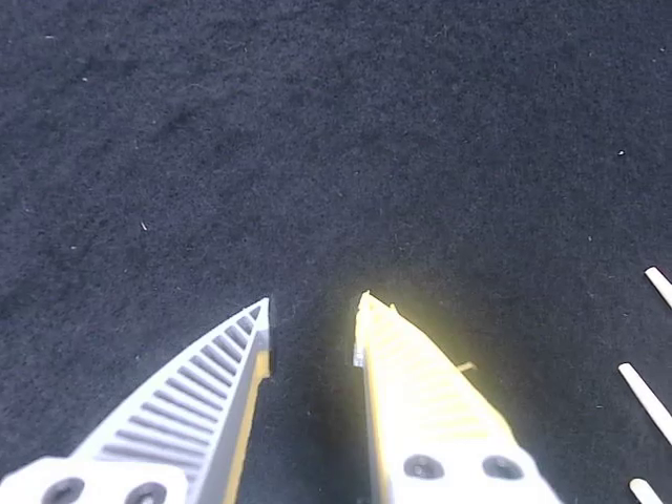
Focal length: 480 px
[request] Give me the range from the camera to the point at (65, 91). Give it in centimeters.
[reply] Its depth is about 15.8 cm.
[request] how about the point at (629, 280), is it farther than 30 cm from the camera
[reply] no
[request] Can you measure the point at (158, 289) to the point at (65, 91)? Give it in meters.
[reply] Approximately 0.073 m.
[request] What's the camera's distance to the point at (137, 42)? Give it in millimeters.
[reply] I'd say 165 mm.
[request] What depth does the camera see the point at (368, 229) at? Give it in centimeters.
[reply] About 16.8 cm from the camera.
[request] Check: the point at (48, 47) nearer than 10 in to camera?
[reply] yes
